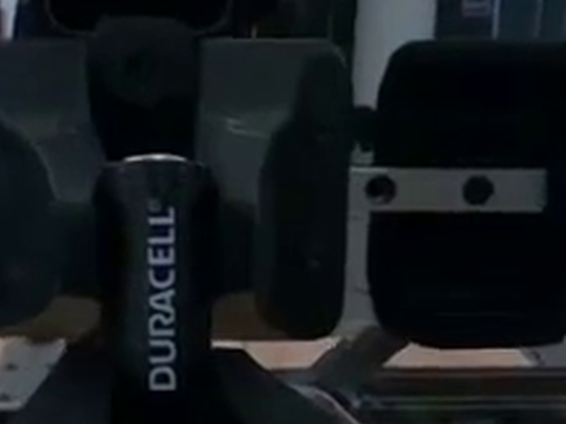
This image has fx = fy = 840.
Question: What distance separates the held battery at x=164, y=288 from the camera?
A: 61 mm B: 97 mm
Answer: B

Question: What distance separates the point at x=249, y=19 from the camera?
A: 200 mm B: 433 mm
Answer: A

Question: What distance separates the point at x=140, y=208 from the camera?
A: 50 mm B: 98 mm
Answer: B

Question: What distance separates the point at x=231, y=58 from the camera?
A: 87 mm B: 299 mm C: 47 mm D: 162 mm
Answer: D

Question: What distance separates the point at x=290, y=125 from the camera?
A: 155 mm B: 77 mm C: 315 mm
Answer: A

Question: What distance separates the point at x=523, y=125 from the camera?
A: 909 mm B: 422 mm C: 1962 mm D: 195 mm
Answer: D

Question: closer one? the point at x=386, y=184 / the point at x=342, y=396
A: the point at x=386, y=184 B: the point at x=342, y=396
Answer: A

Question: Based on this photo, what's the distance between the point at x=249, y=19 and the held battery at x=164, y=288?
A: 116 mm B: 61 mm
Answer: A

